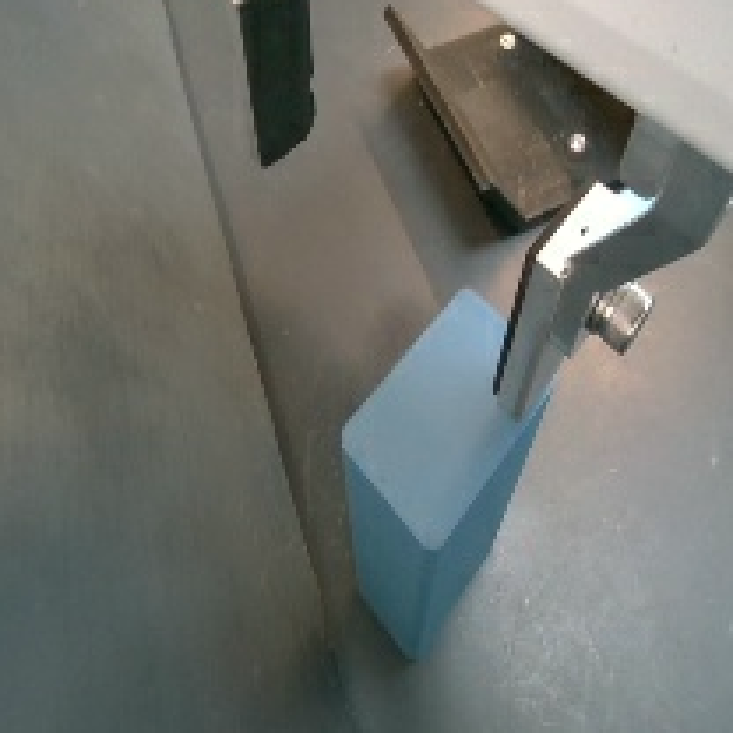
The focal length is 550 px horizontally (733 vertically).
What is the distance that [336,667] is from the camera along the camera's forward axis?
196 mm

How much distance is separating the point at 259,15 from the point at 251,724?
14.8 cm

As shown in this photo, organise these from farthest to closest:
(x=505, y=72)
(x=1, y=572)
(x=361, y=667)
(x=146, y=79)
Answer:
(x=505, y=72)
(x=146, y=79)
(x=361, y=667)
(x=1, y=572)

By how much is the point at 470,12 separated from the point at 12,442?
33.8cm

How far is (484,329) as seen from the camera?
146 millimetres

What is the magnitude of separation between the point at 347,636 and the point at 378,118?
224 mm

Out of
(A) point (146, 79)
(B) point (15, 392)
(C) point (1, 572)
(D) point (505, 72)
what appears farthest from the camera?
(D) point (505, 72)

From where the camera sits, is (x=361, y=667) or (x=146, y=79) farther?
(x=146, y=79)

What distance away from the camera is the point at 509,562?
222mm

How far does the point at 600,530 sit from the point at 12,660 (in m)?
0.20

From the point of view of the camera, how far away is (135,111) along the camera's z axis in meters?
0.28

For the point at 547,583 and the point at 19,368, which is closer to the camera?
the point at 19,368

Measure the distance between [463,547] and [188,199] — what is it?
0.648 feet

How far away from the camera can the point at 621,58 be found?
0.218 feet

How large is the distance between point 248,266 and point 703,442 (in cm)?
22.3

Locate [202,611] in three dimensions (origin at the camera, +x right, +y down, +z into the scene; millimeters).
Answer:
(-51, 57, 172)

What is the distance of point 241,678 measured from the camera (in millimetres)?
170

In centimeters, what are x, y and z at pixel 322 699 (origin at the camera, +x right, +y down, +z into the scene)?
(-1.5, 8.4, 18.6)

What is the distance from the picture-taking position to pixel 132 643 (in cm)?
15.4

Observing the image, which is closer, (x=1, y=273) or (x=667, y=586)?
(x=1, y=273)

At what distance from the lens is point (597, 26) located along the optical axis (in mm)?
67

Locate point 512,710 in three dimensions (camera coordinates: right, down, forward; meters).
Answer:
(0.053, 0.093, 0.200)

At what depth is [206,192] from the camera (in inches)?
11.39
